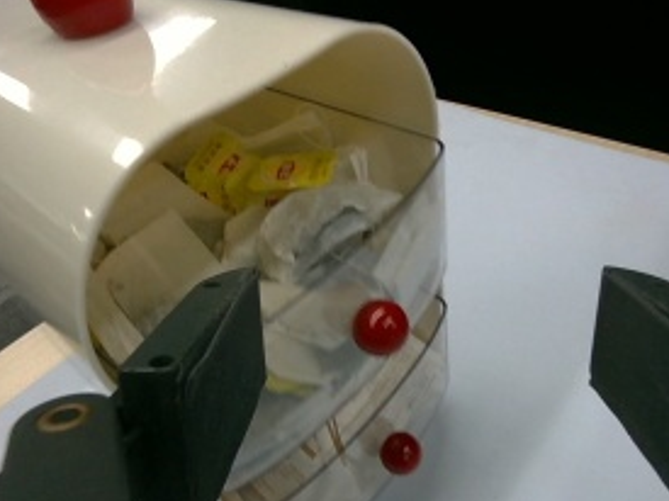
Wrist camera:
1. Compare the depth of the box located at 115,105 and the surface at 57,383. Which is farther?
the surface at 57,383
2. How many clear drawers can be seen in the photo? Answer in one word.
Two
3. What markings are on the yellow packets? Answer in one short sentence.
The yellow packets have small red markings on them.
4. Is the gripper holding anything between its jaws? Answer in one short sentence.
No, the gripper's jaws are open and nothing is held between them.
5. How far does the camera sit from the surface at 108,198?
approximately 108 mm
